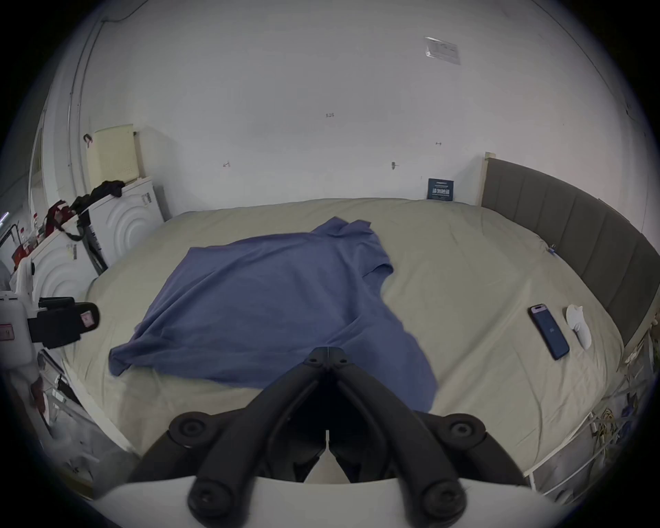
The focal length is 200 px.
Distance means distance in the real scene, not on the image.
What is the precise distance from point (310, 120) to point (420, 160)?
0.642 metres

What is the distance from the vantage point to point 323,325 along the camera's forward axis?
1.022 feet

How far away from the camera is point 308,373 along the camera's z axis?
79 mm

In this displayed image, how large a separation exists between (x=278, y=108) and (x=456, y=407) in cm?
128.4

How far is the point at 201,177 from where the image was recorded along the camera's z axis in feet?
3.337

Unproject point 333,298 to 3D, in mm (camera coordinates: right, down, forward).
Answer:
(7, 64, 361)

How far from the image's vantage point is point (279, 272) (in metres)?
0.448

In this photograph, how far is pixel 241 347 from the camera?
0.932 ft

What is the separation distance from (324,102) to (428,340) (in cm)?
110.8

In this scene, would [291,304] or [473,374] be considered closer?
[473,374]

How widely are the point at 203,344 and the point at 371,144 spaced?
3.598 feet

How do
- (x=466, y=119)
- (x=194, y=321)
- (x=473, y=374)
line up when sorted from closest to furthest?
(x=473, y=374)
(x=194, y=321)
(x=466, y=119)

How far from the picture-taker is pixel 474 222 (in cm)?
66.9

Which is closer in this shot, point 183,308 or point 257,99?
point 183,308

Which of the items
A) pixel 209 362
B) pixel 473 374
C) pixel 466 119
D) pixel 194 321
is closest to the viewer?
pixel 473 374

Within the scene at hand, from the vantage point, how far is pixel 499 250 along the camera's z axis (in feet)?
1.573

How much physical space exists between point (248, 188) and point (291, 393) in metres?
1.220

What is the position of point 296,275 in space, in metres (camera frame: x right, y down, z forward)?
(-0.074, 0.024, 0.432)

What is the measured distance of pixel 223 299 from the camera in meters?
0.379

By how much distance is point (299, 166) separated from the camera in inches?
38.98

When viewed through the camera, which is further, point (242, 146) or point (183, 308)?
point (242, 146)

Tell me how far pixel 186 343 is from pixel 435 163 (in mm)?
1307

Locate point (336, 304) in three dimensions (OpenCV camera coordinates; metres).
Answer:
(0.011, 0.072, 0.348)
